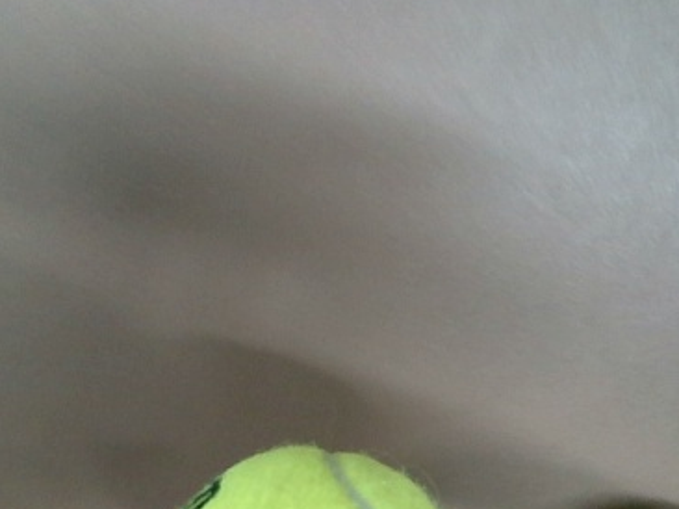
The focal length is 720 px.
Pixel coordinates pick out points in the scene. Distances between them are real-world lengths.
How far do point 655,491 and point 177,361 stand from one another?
14.1 cm

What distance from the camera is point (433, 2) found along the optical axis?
18.1 centimetres

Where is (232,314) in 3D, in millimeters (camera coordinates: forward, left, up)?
(198, 29, -17)

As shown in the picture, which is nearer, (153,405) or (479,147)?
(479,147)

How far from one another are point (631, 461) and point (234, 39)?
0.155m

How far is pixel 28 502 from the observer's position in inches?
8.45

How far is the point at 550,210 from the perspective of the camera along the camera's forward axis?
7.32 inches

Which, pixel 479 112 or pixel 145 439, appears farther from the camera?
pixel 145 439

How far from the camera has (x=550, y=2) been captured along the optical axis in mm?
178

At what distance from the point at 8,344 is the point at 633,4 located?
7.44 inches

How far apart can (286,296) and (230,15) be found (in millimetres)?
72

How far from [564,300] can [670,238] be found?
31 millimetres

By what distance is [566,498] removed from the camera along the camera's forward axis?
19.7 cm

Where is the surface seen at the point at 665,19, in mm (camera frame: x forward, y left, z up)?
(176, -78, 56)

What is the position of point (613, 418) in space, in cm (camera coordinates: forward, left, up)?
(19.3, -7.6, -4.5)

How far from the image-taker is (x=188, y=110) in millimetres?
191

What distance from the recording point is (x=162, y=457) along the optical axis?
0.208 metres

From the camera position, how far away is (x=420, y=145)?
18.6 cm

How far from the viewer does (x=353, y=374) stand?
198 mm

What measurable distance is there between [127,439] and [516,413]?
0.370ft
